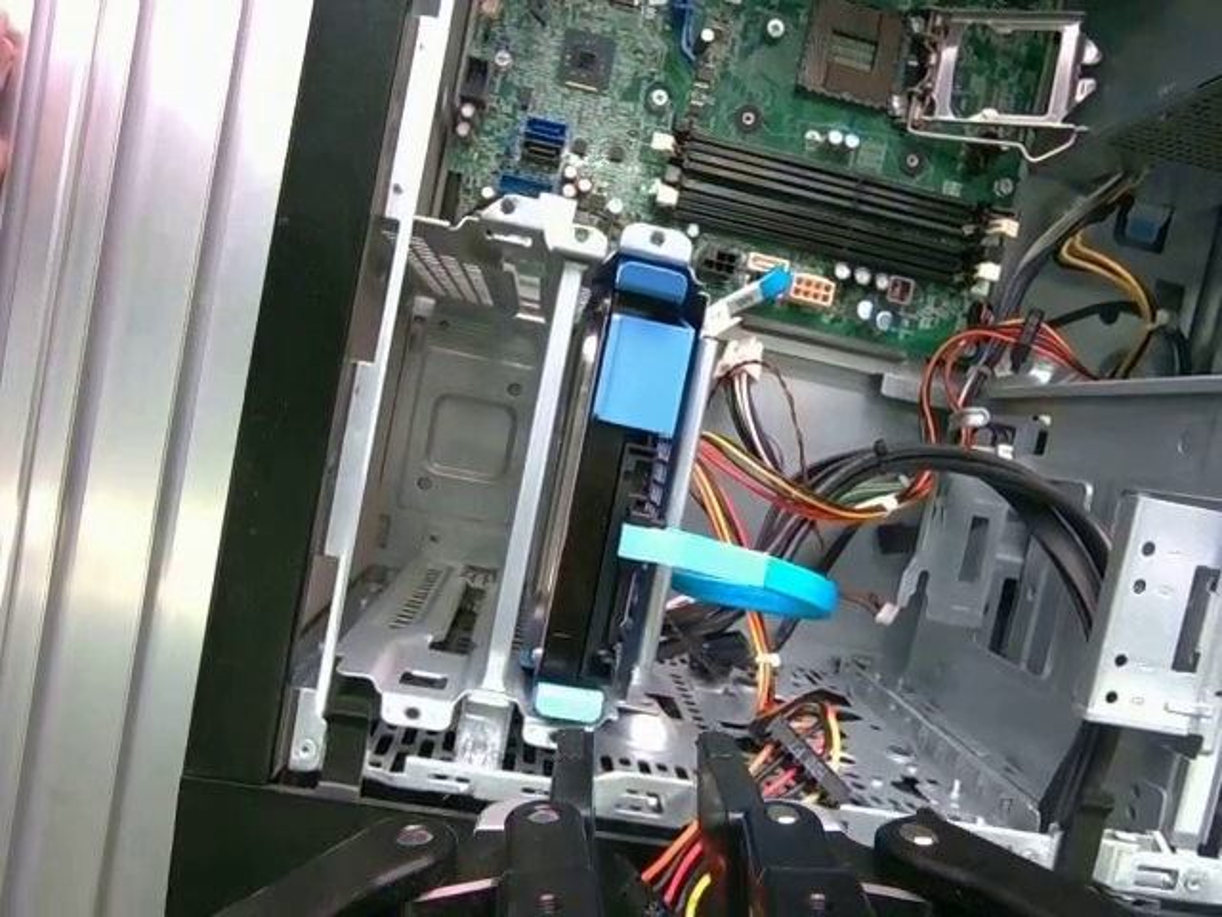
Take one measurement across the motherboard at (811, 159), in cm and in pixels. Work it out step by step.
Physical size ≈ 24.2 cm
Edges: (460, 91), (1012, 198)
Size in the image = √((1012 - 460)² + (198 - 91)²) = 562 px
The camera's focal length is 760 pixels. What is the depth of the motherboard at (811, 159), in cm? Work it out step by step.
Distance = focal length × physical size / size in the image = 760 × 24.2 / 562 = 32.7 cm
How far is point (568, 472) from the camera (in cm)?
19.1
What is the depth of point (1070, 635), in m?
0.25
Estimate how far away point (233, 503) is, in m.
0.16
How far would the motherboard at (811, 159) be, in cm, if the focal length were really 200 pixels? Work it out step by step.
Distance = focal length × physical size / size in the image = 200 × 24.2 / 562 = 8.6 cm
